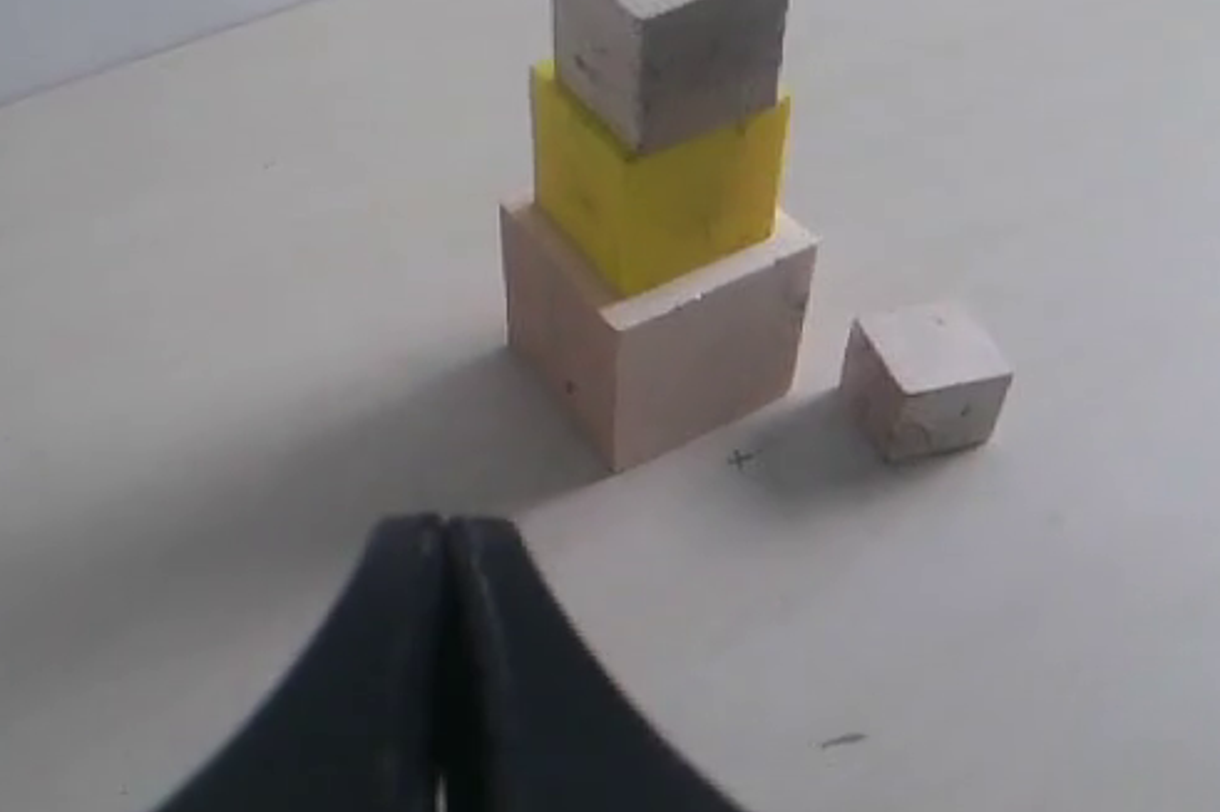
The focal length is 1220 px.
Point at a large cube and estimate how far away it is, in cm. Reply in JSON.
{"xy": [654, 368], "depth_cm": 41.7}
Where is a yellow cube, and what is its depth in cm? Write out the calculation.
Pixel: (654, 214)
Endpoints: (536, 171), (775, 204)
Apparent size = √((775 - 536)² + (204 - 171)²) = 241 px
Real size ≈ 8.1 cm
Depth = focal length × real size / apparent size = 1220 × 8.1 / 241 = 41.0 cm
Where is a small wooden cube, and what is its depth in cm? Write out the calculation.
Pixel: (925, 381)
Endpoints: (846, 396), (1007, 364)
Apparent size = √((1007 - 846)² + (396 - 364)²) = 164 px
Real size ≈ 5.6 cm
Depth = focal length × real size / apparent size = 1220 × 5.6 / 164 = 41.7 cm
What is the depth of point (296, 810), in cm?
6.9
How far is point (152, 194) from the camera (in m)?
0.588
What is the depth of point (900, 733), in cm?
37.4
